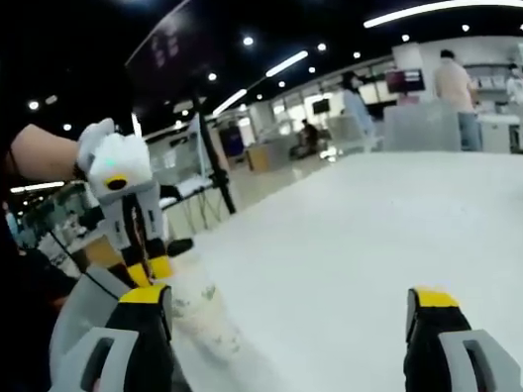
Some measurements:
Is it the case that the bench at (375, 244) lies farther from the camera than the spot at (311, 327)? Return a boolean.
True
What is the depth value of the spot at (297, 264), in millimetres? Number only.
389
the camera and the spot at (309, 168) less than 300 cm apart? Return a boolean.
False
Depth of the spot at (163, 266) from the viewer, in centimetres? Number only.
21.6
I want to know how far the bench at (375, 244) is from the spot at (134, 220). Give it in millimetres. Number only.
411
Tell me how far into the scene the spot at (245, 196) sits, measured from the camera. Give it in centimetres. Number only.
383.0
